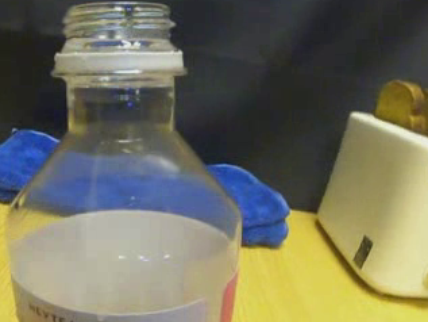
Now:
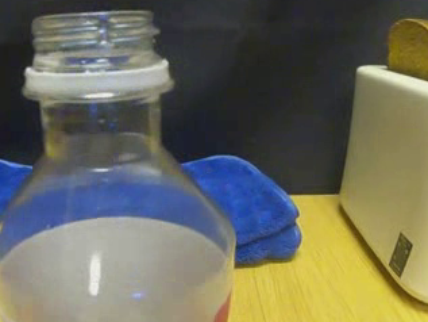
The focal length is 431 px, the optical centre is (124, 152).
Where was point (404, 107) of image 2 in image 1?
[379, 144]
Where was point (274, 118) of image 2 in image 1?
[277, 140]
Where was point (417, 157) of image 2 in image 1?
[383, 183]
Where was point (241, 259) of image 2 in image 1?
[243, 241]
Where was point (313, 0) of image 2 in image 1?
[329, 53]
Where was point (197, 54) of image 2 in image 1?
[226, 79]
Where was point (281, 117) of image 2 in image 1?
[282, 140]
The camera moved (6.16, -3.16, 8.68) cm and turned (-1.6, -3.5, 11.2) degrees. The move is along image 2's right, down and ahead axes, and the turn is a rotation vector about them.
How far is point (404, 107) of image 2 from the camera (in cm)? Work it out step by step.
In image 1: (379, 144)
Lens distortion: too large to triangulate
Estimated depth ≈ 24.8 cm
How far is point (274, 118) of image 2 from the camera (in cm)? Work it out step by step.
In image 1: (277, 140)
Lens distortion: too large to triangulate
Estimated depth ≈ 41.3 cm
